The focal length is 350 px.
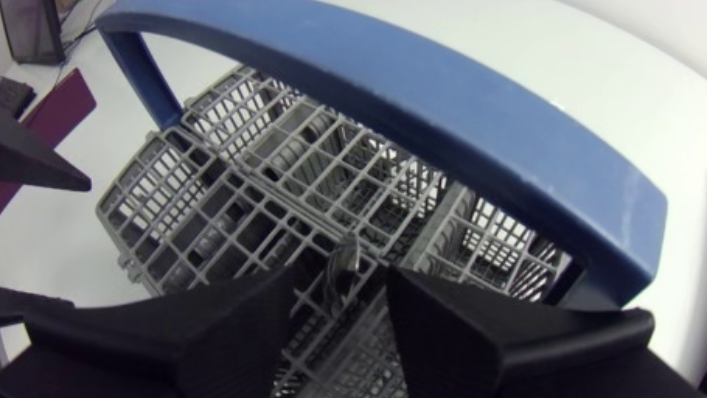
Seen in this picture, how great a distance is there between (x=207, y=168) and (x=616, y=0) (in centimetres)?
59.1

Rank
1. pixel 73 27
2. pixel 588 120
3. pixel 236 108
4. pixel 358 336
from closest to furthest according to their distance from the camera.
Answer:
1. pixel 358 336
2. pixel 236 108
3. pixel 588 120
4. pixel 73 27

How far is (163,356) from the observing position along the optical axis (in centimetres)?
3.6

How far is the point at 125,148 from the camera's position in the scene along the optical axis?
1.216ft

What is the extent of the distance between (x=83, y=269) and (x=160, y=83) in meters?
0.26

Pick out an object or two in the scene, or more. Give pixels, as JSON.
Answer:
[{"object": "thin metal utensil handle", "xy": [339, 265]}]

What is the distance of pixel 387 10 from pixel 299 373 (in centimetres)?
46.4

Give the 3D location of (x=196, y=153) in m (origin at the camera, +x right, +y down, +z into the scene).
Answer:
(-0.084, -0.024, 0.175)

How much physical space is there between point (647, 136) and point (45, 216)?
732mm

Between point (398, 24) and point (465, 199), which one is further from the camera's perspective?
point (398, 24)

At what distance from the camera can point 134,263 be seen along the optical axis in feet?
0.47

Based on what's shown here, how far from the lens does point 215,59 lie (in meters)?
0.43

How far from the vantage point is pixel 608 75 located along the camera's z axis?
332 millimetres

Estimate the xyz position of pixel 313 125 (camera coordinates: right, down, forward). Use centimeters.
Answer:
(-2.1, -3.8, 18.1)

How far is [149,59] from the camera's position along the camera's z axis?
149 mm

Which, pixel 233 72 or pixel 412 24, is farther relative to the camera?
pixel 412 24

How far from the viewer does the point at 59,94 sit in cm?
49.4

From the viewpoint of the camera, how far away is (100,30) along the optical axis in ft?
0.39
